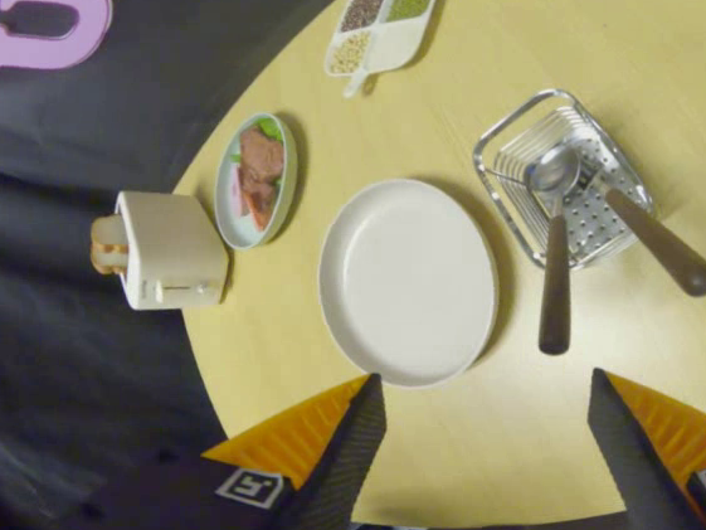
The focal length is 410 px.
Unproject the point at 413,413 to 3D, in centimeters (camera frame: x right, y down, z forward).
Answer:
(5.2, 17.7, 40.2)

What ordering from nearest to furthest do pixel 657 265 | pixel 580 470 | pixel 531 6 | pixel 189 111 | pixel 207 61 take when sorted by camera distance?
pixel 657 265, pixel 580 470, pixel 531 6, pixel 207 61, pixel 189 111

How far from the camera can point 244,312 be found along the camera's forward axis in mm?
634

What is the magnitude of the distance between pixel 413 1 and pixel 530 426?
546 millimetres

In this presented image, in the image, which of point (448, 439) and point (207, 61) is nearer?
point (448, 439)

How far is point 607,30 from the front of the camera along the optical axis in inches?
10.24

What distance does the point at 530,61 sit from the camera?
31.4 centimetres

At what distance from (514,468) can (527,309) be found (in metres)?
0.181

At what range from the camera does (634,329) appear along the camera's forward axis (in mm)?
253

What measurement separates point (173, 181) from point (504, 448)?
1045 mm

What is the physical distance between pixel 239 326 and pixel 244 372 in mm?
85

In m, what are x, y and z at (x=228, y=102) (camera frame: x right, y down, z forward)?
(-0.306, -0.393, 0.835)

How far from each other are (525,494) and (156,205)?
700mm

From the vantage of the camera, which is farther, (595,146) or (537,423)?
(537,423)

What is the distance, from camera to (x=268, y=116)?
0.557 meters

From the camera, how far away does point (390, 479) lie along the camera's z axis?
0.434 metres

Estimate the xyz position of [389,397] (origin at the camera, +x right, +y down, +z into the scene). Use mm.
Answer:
(31, 162, 425)

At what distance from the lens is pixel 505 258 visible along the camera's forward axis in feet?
1.084

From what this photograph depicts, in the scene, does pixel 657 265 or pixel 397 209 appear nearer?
pixel 657 265

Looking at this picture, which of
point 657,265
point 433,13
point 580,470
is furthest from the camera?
point 433,13

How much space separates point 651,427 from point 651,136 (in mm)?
275

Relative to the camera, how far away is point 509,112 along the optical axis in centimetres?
32.9

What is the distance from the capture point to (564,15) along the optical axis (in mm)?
288
